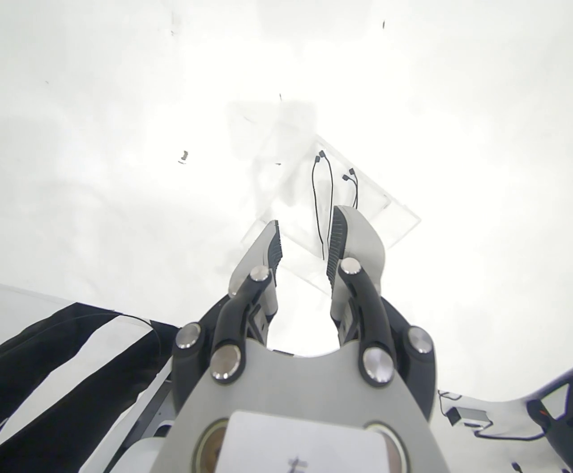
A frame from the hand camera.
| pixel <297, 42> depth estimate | 0.130 meters |
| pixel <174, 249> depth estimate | 0.200 meters |
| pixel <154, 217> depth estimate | 0.186 meters |
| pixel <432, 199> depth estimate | 0.172 meters |
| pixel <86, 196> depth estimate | 0.178 meters |
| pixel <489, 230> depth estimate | 0.183 meters |
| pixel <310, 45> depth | 0.131 meters |
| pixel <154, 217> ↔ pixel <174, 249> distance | 0.037 meters |
